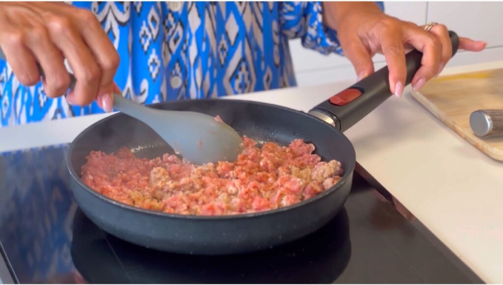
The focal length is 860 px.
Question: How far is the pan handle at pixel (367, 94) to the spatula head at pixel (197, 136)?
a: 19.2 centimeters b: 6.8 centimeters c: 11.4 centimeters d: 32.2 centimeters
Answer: a

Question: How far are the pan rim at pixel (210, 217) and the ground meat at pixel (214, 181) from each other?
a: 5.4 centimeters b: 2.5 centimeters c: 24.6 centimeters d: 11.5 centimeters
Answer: d

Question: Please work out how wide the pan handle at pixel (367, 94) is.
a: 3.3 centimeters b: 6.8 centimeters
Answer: a

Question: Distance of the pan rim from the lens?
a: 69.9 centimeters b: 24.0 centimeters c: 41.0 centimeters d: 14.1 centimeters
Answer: a

